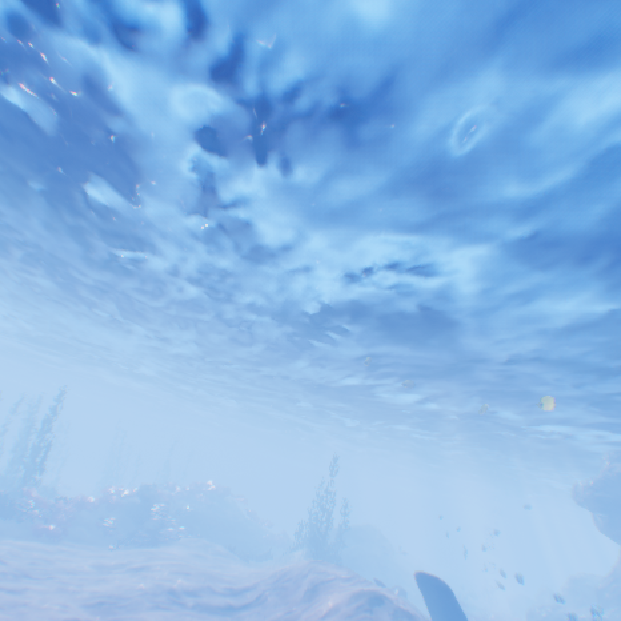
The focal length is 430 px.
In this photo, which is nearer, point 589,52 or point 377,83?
point 589,52

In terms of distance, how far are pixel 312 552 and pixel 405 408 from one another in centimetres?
1133

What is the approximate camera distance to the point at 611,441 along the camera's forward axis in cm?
2525

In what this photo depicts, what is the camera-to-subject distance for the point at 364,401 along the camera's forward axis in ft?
98.3

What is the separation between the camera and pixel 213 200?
40.8 feet

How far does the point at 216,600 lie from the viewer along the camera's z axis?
15.4 m

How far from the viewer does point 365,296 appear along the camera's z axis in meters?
15.7

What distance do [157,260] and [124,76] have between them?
329 inches

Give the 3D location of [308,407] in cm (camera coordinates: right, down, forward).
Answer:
(-27, 844, 3616)

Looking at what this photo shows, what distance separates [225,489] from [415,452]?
20.3 metres

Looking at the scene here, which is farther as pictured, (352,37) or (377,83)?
(377,83)

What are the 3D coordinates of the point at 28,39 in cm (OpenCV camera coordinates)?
(-575, -546, 885)

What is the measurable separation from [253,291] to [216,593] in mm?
12313

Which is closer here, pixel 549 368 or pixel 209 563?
pixel 549 368

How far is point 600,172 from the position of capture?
9.02m

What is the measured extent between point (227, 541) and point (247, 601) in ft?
63.8

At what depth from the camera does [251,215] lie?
12.7 meters

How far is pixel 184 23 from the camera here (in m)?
7.94

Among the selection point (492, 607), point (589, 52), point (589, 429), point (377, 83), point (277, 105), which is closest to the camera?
point (589, 52)

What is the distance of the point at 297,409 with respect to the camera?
38.4 m

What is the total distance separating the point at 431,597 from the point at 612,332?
11982mm

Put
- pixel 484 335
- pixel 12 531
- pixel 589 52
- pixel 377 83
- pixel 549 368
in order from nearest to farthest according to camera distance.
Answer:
pixel 589 52 < pixel 377 83 < pixel 484 335 < pixel 549 368 < pixel 12 531

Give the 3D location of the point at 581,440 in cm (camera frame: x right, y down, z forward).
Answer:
(1630, 799, 2637)
